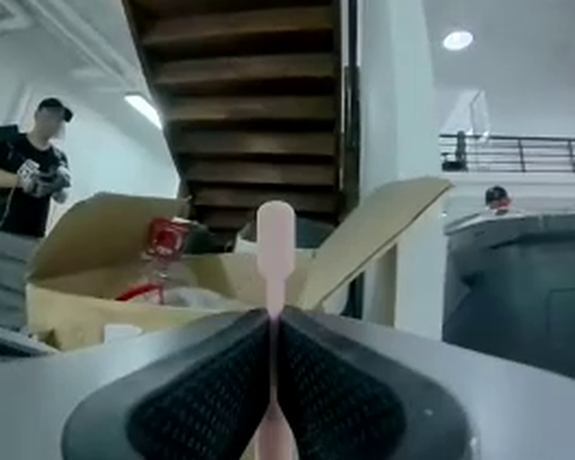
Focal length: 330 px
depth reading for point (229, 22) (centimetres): 156
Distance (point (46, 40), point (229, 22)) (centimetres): 196
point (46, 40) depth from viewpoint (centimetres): 216
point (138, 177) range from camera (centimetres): 378
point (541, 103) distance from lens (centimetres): 553
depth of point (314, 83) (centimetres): 178
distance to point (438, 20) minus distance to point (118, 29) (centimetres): 229
